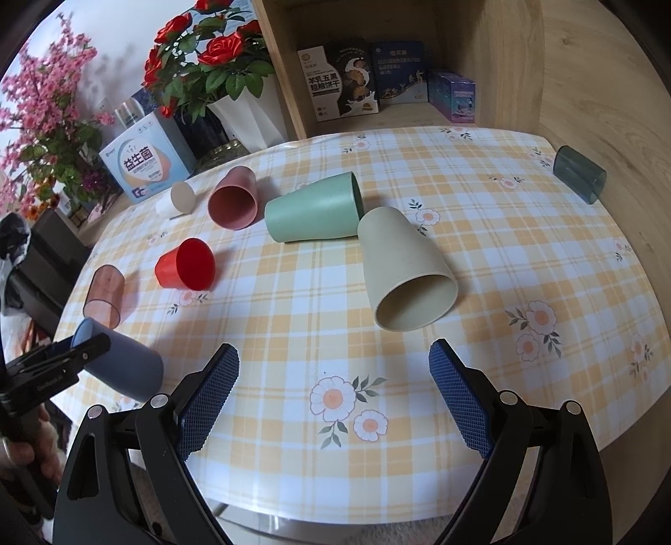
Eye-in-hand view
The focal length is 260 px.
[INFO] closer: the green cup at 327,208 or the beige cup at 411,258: beige cup
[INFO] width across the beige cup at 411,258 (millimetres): 65
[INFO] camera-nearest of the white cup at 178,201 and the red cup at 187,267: red cup
